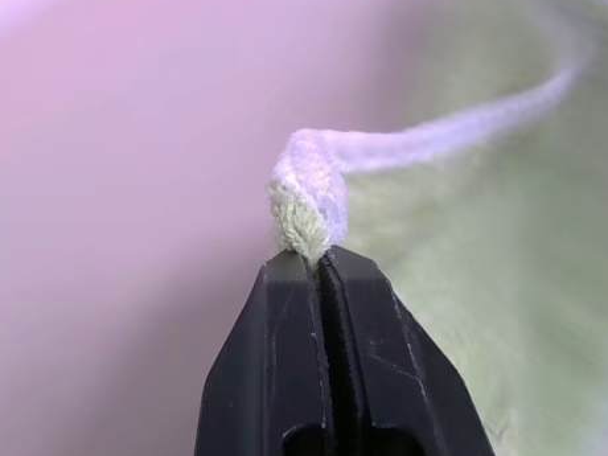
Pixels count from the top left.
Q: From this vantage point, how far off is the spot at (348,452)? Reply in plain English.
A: The distance between the lens and the spot at (348,452) is 6.4 centimeters.
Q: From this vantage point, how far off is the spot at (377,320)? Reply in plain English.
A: The distance between the lens and the spot at (377,320) is 7.0 centimeters.
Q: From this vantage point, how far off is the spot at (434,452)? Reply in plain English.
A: The distance between the lens and the spot at (434,452) is 5.7 centimeters.
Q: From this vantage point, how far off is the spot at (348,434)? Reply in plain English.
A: The distance between the lens and the spot at (348,434) is 6.3 centimeters.
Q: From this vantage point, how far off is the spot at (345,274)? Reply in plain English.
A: The distance between the lens and the spot at (345,274) is 7.9 centimeters.
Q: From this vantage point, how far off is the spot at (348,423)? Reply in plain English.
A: The distance between the lens and the spot at (348,423) is 6.3 centimeters.
